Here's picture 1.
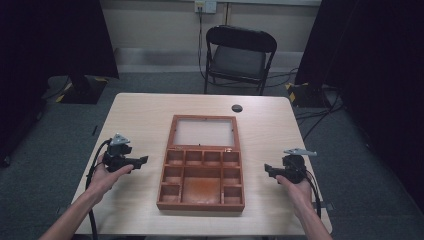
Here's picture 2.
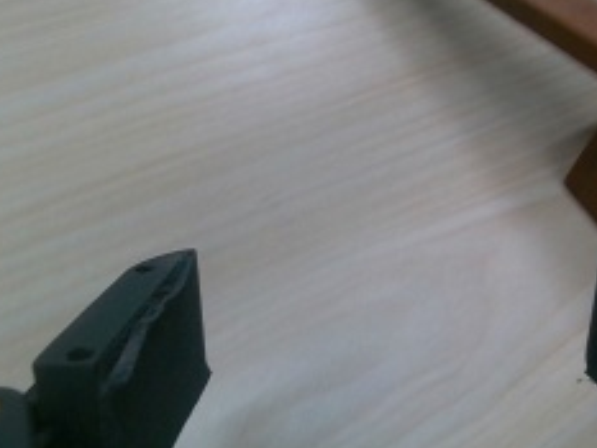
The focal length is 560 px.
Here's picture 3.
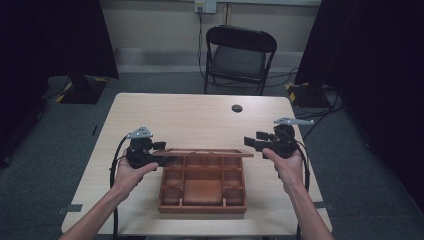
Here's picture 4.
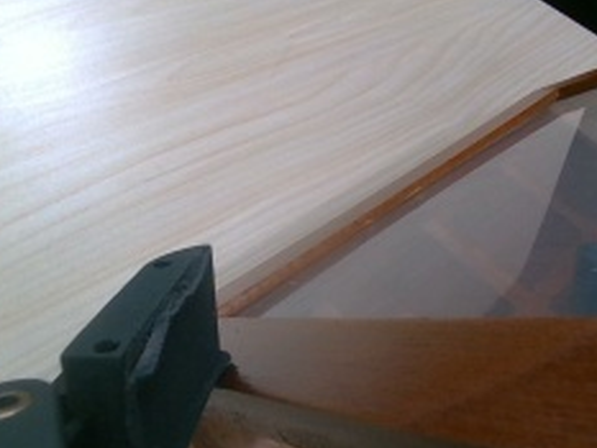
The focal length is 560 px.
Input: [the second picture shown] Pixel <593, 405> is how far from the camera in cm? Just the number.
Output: 14.0
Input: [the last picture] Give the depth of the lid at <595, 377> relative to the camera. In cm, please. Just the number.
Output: 5.1
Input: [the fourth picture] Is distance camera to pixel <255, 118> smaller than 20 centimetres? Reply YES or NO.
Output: NO.
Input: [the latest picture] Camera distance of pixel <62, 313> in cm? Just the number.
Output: 22.7
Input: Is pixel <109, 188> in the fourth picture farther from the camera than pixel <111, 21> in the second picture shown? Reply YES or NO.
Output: YES.
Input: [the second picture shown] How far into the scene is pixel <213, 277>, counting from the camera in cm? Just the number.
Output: 16.3
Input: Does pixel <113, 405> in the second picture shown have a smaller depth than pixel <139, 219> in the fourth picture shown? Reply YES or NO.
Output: YES.
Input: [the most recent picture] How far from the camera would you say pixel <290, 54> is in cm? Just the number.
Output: 37.9
